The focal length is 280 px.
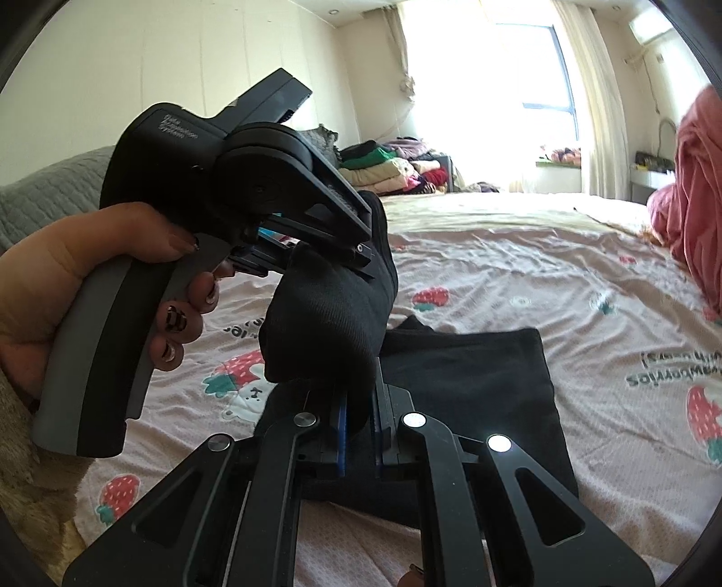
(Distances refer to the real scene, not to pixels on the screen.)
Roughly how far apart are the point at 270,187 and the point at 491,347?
0.26 m

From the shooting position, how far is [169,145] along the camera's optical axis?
0.212 feet

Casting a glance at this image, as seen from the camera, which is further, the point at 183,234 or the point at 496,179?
the point at 496,179

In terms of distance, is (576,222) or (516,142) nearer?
(576,222)

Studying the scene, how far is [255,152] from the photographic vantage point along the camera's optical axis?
0.08 m

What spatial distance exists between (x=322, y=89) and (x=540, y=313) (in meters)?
2.62

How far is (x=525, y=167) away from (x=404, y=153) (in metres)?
1.28

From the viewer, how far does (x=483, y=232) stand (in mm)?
654

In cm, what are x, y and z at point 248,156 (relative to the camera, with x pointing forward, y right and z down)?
(7.8, -3.6, -4.6)

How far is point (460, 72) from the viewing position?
6.309 ft

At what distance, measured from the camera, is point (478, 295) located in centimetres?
40.8

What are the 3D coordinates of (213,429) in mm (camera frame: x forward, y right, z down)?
(236, -151, 138)

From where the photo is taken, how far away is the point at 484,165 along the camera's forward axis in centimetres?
230.1

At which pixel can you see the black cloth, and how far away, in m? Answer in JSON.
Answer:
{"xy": [474, 375], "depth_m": 0.242}

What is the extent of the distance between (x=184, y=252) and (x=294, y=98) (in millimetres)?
103

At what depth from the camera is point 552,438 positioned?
0.15 metres

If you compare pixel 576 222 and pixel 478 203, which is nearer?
pixel 576 222

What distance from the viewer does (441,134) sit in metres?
2.33
